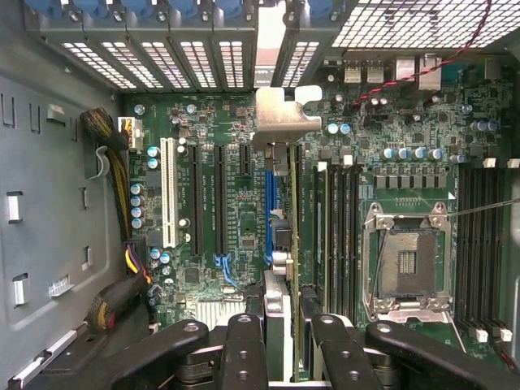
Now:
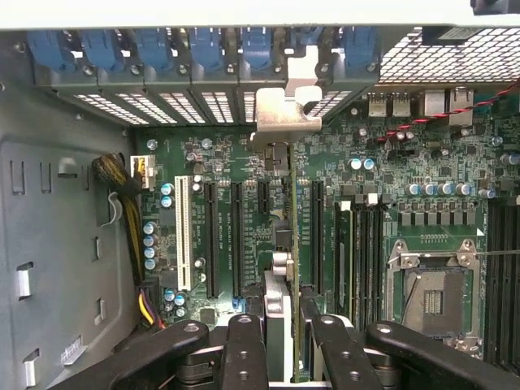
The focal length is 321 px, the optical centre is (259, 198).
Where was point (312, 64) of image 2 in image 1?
[280, 14]
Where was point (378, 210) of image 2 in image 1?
[353, 173]
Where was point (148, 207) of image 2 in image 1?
[135, 170]
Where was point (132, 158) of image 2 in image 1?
[120, 118]
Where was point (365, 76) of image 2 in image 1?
[328, 25]
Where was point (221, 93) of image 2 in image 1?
[199, 44]
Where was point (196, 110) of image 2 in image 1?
[180, 71]
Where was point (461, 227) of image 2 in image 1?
[433, 191]
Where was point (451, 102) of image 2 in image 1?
[420, 68]
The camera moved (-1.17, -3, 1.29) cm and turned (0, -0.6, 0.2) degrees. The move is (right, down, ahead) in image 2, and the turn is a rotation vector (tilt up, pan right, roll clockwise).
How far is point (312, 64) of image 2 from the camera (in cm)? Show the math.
Same point in image 1: (280, 14)
Lens distortion: small
Without the rotation = (280, 14) rotated by (0, 0.6, -0.2) degrees = (283, 14)
Shift in y = 14 - 64 = -50 px
Pixels from centre = 14 - 198 = -184 px
Depth = (focal length * move down - pixels from centre * move ahead) / shift = (321 * (-3) - (-184) * 1.29) / (-50) = (-963 - (-237.36)) / (-50) = -725.64 / (-50) = 14.5 cm
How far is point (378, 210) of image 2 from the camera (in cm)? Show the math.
Same point in image 1: (353, 173)
Lens distortion: small
Without the rotation = (353, 173) rotated by (0, 0.6, -0.2) degrees = (357, 173)
Shift in y = 173 - 210 = -37 px
Pixels from centre = 173 - 198 = -25 px
Depth = (focal length * move down - pixels from centre * move ahead) / shift = (321 * (-3) - (-25) * 1.29) / (-37) = (-963 - (-32.25)) / (-37) = -930.75 / (-37) = 25.2 cm
